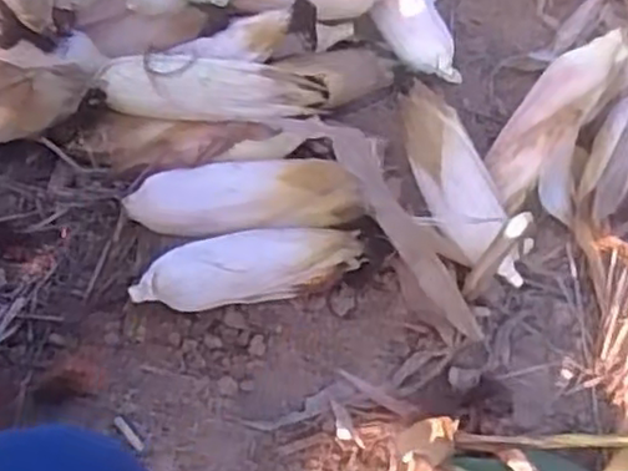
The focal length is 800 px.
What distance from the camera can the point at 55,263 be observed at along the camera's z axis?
80.5cm

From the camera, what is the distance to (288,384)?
80.6 centimetres

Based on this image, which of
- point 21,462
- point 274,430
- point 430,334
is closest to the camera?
point 21,462

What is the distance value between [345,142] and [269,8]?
0.667 feet

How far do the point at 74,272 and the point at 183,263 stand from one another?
125 mm

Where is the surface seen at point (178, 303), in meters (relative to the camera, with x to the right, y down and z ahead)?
(-0.130, 0.064, 0.765)

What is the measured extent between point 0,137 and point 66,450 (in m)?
0.540

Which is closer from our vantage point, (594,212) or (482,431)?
(482,431)

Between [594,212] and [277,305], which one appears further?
[594,212]

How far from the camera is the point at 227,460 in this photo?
74.8 centimetres

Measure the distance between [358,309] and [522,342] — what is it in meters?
0.189

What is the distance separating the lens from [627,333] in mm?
869

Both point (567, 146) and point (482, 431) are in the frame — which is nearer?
point (482, 431)

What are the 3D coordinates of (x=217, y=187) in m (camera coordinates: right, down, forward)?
(-0.101, -0.050, 0.825)

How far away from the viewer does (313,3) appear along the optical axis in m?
0.932

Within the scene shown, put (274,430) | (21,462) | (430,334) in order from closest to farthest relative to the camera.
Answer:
(21,462), (274,430), (430,334)

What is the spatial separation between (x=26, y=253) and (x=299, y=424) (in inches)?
12.66

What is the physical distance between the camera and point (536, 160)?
0.928 meters

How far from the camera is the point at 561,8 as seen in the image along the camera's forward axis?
3.916 feet

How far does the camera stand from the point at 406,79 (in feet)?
3.198

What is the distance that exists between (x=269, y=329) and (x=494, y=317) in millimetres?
259

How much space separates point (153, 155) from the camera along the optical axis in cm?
83.4

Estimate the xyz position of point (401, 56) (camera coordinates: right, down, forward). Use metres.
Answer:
(0.110, -0.227, 1.010)
